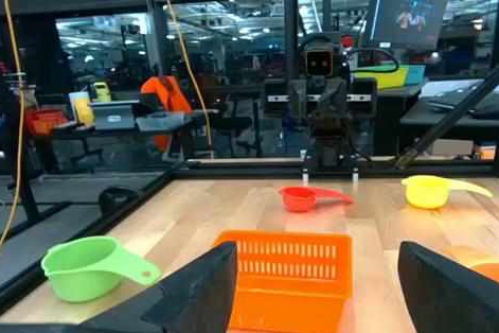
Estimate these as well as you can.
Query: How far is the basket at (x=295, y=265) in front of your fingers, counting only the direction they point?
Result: 256mm.
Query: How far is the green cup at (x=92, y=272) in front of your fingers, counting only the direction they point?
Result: 227mm.
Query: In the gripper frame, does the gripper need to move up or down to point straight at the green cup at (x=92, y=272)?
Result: Down.
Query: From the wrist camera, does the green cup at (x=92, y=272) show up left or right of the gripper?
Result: Left.
